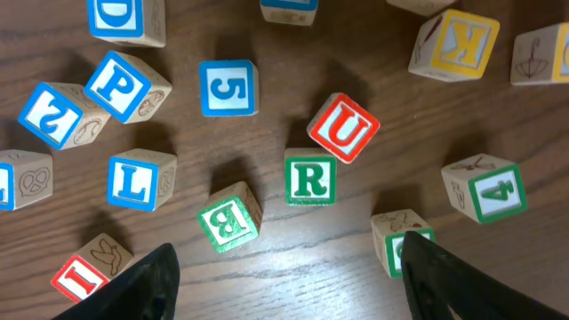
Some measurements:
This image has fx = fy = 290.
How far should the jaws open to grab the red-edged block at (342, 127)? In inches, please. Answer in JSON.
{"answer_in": 1.3}
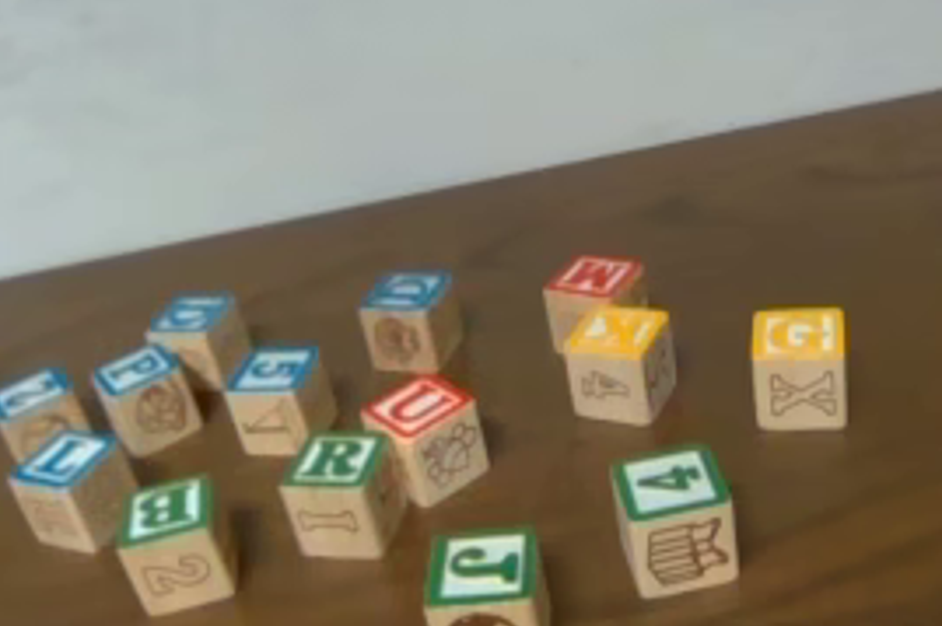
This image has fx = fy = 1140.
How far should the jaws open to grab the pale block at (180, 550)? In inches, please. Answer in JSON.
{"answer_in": 1.3}
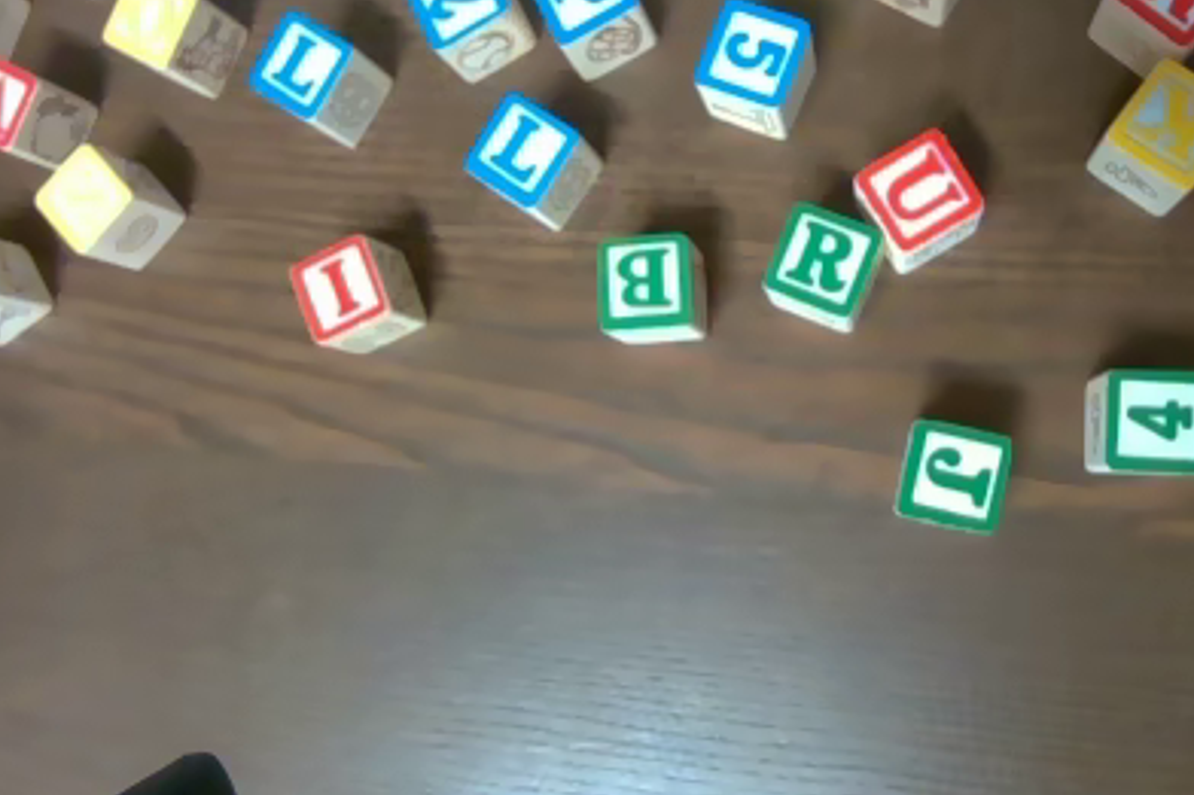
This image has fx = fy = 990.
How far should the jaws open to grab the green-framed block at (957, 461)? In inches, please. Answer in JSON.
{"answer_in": 1.2}
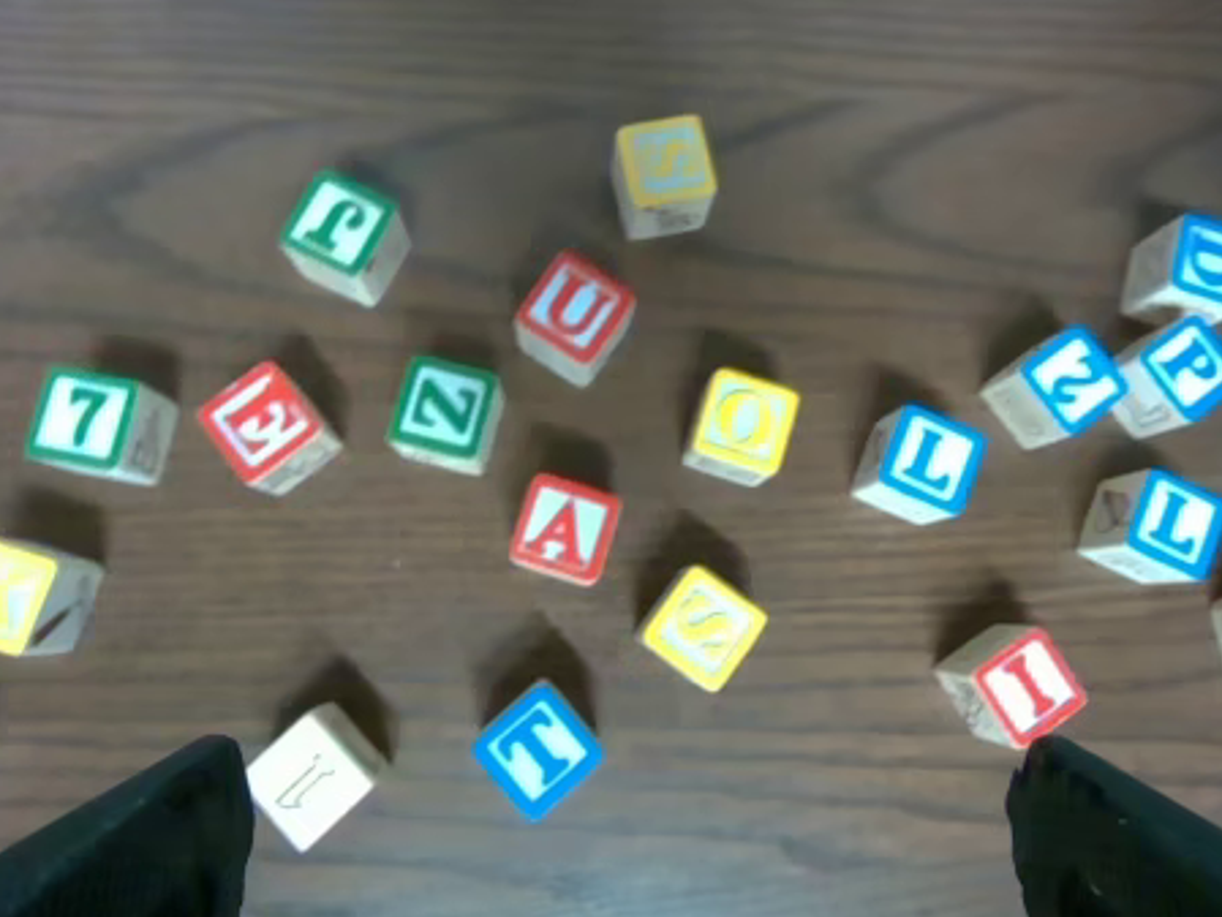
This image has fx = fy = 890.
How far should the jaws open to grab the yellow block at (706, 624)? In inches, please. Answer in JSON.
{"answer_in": 1.2}
